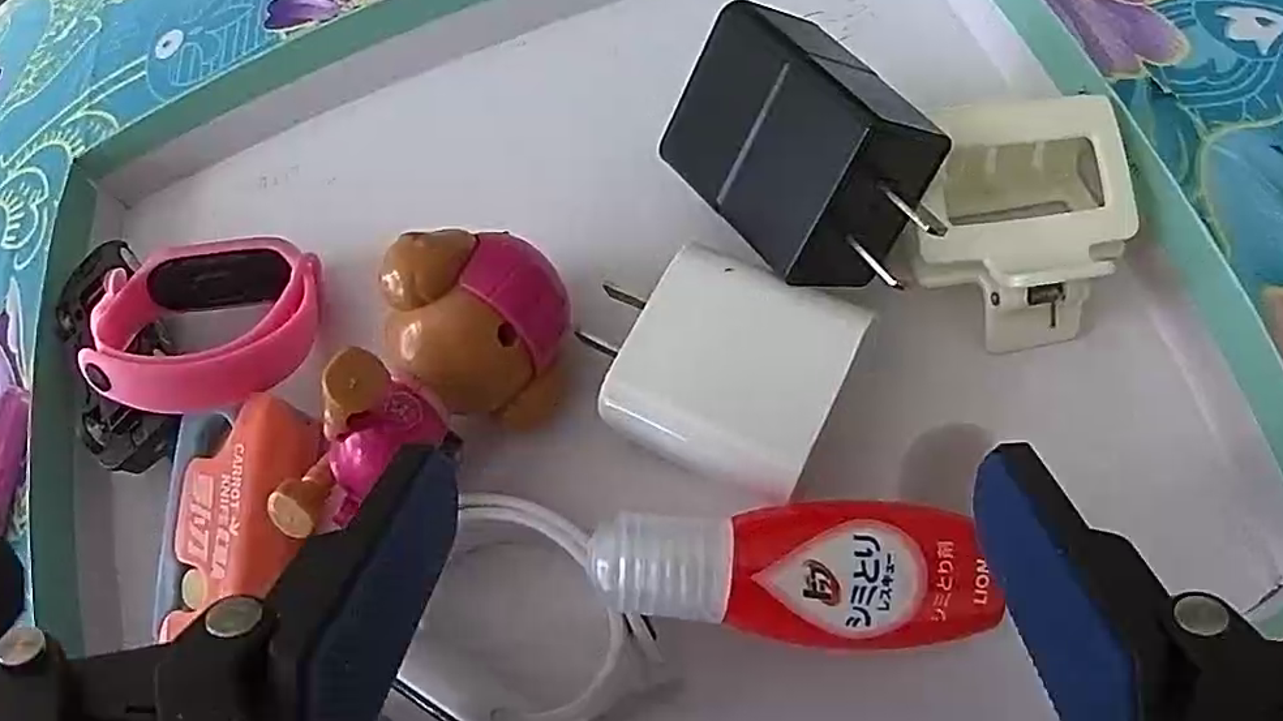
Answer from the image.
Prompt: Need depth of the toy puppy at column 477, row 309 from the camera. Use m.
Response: Approximately 0.150 meters.

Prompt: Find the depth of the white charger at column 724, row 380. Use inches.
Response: Approximately 5.8 inches.

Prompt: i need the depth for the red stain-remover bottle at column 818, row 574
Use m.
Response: Approximately 0.126 meters.

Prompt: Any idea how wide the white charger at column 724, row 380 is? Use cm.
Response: Approximately 4.1 centimeters.

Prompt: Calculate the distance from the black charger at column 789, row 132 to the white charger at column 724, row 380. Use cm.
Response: Approximately 4.9 centimeters.

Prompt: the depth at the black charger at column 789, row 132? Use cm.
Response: Approximately 15.2 centimeters.

